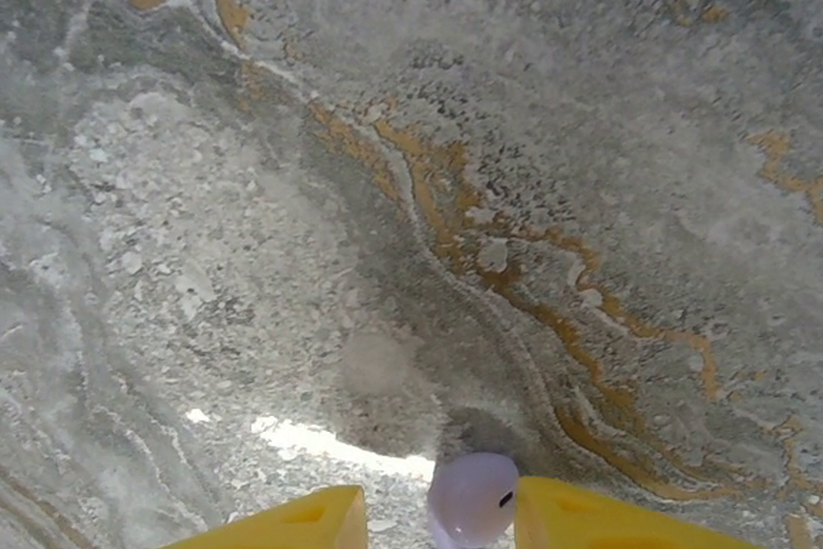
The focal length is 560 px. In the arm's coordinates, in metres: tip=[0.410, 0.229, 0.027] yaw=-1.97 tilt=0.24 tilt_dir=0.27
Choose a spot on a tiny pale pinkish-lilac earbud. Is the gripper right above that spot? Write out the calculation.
Tiny pale pinkish-lilac earbud: at (470, 493)
Spot straight below the gripper: (443, 491)
Offset right in the picture ~ 0.004 m
Offset up in the picture ~ 0.001 m
Picture right, in the arm's axes = (cos(yaw), sin(yaw)) = (cos(-1.97), sin(-1.97)) = (-0.389, -0.921)
Picture up, in the arm's axes = (-sin(yaw), cos(yaw)) = (0.921, -0.389)
Move = offset right * picture right + offset up * picture up = 0.004 * (-0.389, -0.921) + 0.001 * (0.921, -0.389) = (-0.001, -0.004) m
Goal = tip + move = (0.410, 0.229) + (-0.001, -0.004) = (0.409, 0.225) m
Distance to move = sqrt((-0.001)**2 + (-0.004)**2) = 0.004 m
Lined up (within 0.02 m)? 0.004 < 0.02, so yes
